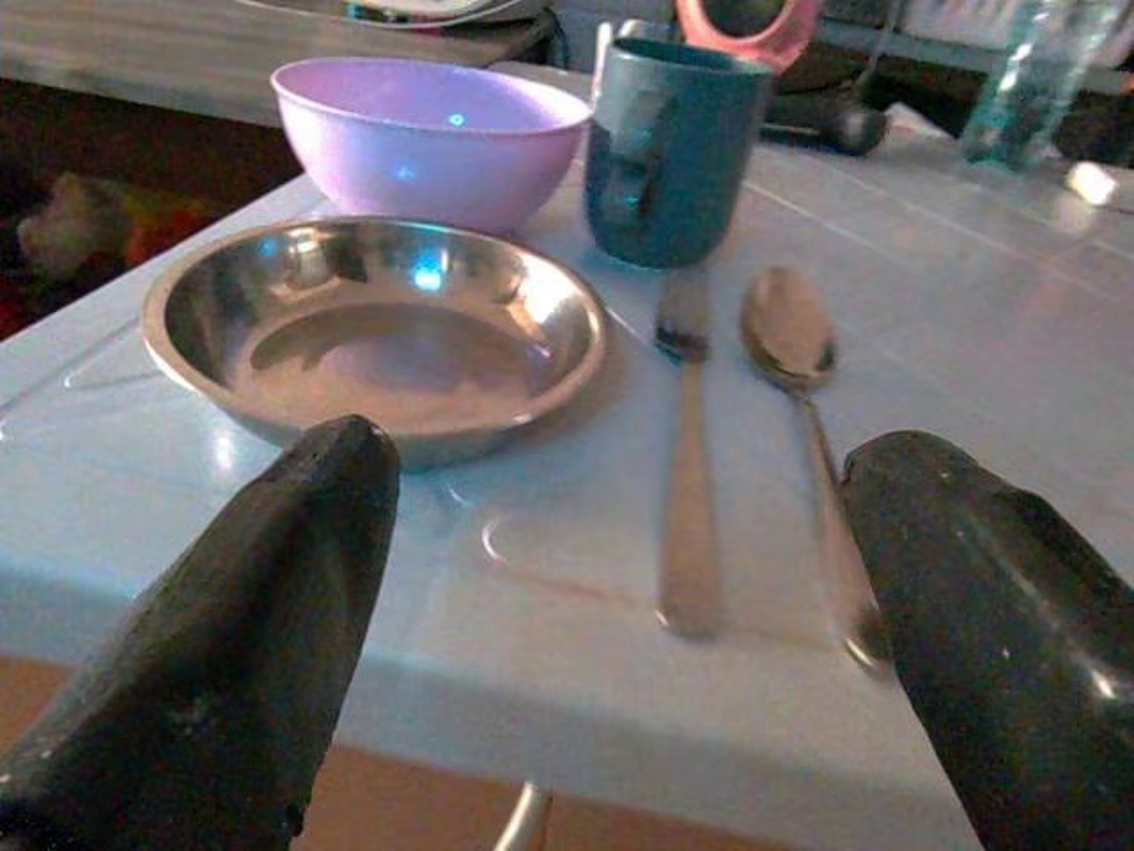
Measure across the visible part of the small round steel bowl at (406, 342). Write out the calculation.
True size ~ 13.0 cm
Edges: (151, 290), (588, 380)
Apparent size = sqrt((588 - 151)**2 + (380 - 290)**2) = 446 px
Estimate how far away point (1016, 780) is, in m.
0.07
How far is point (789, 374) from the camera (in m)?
0.28
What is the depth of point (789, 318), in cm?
29.4
